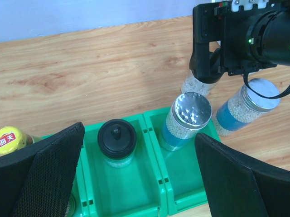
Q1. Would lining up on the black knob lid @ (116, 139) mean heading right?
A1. no

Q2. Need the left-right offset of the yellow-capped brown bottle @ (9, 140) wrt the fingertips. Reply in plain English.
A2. The arm's lateral step to align the jaws with the yellow-capped brown bottle @ (9, 140) is 14.2 centimeters to the left.

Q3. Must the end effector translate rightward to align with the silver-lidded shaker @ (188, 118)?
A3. yes

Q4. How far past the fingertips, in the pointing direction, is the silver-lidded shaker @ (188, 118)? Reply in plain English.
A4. Along the gripper's pointing direction, the silver-lidded shaker @ (188, 118) lies ahead of the fingertips by 9.0 centimeters.

